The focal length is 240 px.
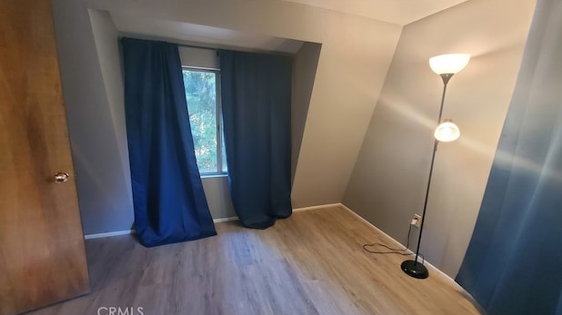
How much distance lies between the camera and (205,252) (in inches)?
92.5

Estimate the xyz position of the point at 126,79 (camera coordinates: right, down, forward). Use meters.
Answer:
(-1.42, -0.72, 2.27)

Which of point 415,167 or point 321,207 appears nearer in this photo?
point 415,167

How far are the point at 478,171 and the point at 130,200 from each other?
3.12 metres

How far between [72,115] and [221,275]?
1805 millimetres

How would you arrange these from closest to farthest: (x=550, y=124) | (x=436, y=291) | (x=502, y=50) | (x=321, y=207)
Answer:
1. (x=550, y=124)
2. (x=502, y=50)
3. (x=436, y=291)
4. (x=321, y=207)

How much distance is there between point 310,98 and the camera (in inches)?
98.7

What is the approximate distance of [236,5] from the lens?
1794 mm

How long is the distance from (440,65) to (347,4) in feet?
2.70

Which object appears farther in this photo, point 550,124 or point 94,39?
point 94,39

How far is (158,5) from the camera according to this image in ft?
5.57

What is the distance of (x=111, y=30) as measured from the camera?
201 cm

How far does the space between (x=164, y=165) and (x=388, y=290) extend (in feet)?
7.57

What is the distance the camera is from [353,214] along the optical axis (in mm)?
3268

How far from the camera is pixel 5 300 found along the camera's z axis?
1532 mm

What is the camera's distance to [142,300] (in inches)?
69.4

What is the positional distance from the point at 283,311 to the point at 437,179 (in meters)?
1.66

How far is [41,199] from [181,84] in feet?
4.64

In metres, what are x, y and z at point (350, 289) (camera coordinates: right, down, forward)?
(0.55, 1.04, 1.92)

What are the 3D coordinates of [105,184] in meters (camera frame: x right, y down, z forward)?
(-1.70, 0.27, 2.40)

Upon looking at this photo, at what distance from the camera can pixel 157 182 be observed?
251 cm

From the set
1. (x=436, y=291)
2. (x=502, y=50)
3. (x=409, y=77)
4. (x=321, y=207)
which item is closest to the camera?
(x=502, y=50)

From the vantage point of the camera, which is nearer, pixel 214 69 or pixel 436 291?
pixel 436 291
